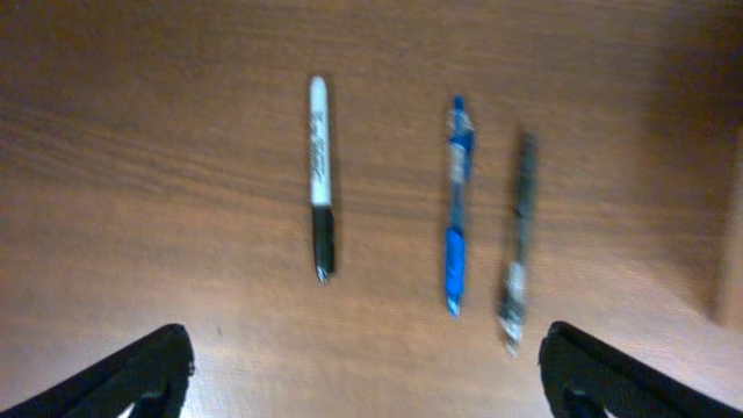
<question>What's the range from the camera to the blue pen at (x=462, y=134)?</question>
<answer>Roughly 9.9 in</answer>
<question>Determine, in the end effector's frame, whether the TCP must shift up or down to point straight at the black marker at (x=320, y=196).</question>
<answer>Down</answer>
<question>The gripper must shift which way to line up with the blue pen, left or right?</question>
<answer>Right</answer>
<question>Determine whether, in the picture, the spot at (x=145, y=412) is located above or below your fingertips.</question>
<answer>Below</answer>
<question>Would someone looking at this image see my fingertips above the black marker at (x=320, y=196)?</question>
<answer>No</answer>
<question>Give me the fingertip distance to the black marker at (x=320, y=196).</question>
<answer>Roughly 6.4 in</answer>
